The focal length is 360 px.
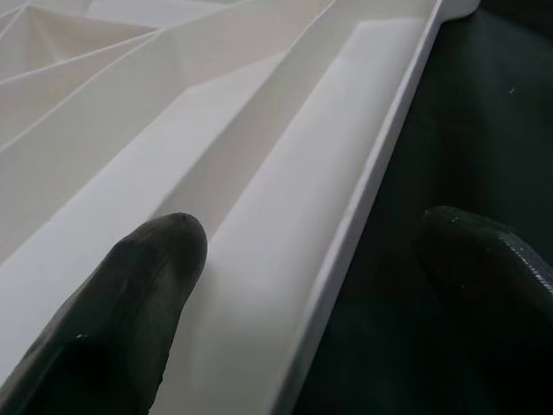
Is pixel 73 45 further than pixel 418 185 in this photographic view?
Yes

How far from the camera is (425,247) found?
0.09 m

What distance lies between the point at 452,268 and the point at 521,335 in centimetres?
2.1

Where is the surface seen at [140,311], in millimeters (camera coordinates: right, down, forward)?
(-23, 18, 61)

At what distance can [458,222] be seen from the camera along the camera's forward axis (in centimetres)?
8.2

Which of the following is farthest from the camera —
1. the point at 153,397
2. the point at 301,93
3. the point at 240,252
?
the point at 301,93

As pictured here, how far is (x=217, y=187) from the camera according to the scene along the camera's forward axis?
0.14m

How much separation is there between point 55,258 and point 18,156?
4.0 centimetres

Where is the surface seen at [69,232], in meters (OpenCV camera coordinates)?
(-0.079, 0.010, 0.135)

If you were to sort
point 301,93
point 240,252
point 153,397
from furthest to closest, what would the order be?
point 301,93 → point 240,252 → point 153,397

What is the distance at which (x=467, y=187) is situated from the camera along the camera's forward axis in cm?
13.8

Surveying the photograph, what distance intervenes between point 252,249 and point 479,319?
0.07m

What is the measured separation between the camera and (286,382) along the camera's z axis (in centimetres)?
7.7

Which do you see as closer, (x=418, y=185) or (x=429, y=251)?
(x=429, y=251)

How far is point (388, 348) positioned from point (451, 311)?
22 mm

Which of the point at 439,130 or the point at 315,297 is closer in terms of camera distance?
the point at 315,297

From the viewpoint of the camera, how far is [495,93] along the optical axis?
0.604ft

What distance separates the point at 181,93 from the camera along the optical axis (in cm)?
19.7

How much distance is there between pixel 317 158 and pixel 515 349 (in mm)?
103

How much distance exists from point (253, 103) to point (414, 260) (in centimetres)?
9.4

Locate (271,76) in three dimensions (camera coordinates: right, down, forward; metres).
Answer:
(-0.003, -0.062, 0.168)

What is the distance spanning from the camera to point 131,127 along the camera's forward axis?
0.561ft

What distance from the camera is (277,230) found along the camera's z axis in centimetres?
12.9
